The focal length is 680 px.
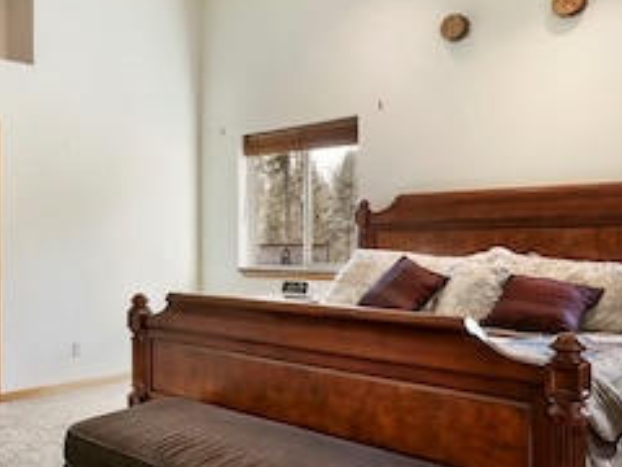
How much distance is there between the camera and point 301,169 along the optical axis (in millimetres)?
5781

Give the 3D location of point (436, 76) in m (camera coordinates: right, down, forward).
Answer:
(0.75, -1.04, 5.01)

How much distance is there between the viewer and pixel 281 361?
9.27ft

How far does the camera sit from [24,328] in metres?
4.76

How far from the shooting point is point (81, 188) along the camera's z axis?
5.21 metres

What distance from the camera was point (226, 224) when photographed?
6115mm

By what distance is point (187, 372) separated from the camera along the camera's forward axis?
10.4ft

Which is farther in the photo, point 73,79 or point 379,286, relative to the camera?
point 73,79

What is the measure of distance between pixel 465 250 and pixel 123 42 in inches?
123

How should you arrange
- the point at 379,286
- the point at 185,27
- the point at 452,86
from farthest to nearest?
the point at 185,27 > the point at 452,86 > the point at 379,286

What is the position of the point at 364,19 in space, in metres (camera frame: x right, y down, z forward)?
(0.31, -1.55, 5.28)

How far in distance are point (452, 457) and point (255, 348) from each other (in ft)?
2.91

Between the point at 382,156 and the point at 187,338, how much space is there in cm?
250

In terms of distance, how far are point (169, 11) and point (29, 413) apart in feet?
12.1

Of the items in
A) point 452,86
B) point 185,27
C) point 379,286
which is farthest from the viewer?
point 185,27

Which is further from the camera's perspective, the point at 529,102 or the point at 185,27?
the point at 185,27

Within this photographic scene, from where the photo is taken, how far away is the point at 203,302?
3.09 metres

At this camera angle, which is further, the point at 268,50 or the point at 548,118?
the point at 268,50

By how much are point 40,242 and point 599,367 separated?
375cm

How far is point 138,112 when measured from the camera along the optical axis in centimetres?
569

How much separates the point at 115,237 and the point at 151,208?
1.54ft

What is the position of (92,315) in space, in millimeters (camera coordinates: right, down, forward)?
(-1793, 669, 5299)

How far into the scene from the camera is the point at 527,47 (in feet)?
15.5
